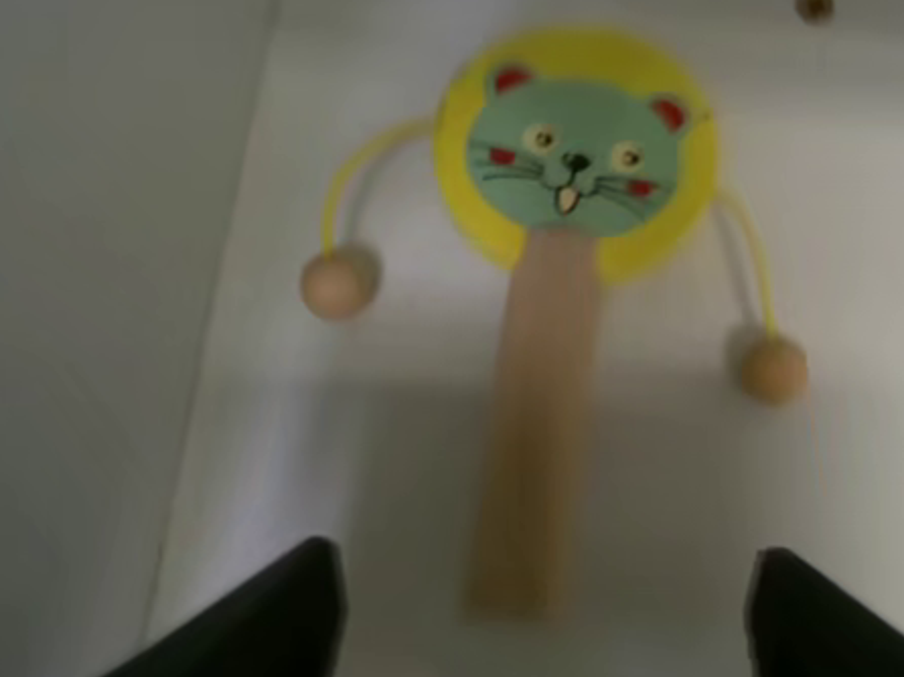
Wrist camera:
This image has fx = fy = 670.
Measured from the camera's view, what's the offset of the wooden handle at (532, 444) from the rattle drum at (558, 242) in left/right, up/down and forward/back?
5 mm to the left; 35 mm down; 7 mm back
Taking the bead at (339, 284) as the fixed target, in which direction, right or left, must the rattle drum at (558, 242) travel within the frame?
Left
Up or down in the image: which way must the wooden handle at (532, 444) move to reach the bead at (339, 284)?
Up
